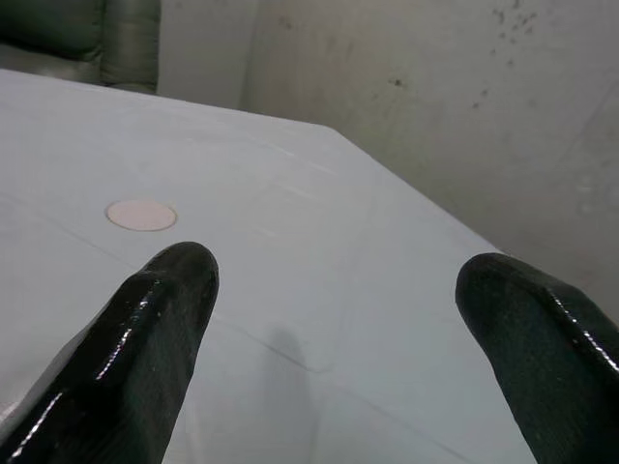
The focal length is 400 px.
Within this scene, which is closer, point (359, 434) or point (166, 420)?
point (166, 420)

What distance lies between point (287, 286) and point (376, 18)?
2.675ft

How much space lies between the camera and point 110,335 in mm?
61

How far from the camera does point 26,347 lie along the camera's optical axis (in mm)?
159

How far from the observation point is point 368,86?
88.7cm

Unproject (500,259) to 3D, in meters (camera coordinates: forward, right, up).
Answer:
(0.090, 0.043, -0.007)

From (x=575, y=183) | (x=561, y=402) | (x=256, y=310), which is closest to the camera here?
(x=561, y=402)

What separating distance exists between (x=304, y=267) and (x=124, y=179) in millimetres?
169

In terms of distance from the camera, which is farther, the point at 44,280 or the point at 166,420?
the point at 44,280

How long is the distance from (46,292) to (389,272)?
0.229 m

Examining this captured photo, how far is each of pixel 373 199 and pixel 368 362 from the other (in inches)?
10.87

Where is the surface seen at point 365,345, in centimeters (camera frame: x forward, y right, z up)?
(22.6, 2.9, -6.7)

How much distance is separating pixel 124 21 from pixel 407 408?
4.066 ft

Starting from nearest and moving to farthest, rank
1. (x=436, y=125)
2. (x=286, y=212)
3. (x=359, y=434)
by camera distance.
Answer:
(x=359, y=434) < (x=286, y=212) < (x=436, y=125)

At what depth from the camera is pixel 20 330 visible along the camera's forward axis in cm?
16.6

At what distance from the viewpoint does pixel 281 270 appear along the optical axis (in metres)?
0.271

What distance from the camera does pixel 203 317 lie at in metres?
0.092

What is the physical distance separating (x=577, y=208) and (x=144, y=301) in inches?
24.36

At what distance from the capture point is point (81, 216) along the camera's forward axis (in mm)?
257

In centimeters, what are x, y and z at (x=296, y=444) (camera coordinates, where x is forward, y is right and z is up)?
(15.9, -0.8, -8.8)

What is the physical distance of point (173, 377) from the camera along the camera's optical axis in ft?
0.245

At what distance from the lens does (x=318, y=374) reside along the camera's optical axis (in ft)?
0.644

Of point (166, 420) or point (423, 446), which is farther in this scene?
point (423, 446)
